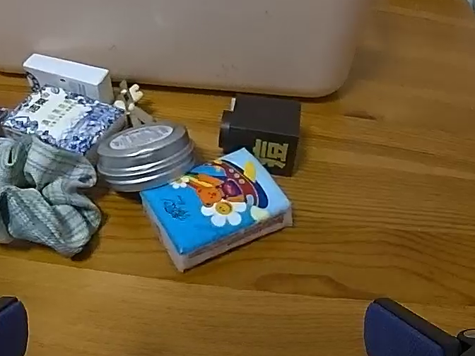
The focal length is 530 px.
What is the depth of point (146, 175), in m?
0.27
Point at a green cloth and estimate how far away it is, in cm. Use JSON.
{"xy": [17, 188], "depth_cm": 24.5}
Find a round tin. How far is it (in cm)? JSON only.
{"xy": [146, 157], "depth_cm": 26.5}
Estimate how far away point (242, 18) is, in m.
0.30
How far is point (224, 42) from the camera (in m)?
0.32
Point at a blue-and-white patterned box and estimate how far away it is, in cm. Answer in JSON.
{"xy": [68, 121], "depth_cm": 30.2}
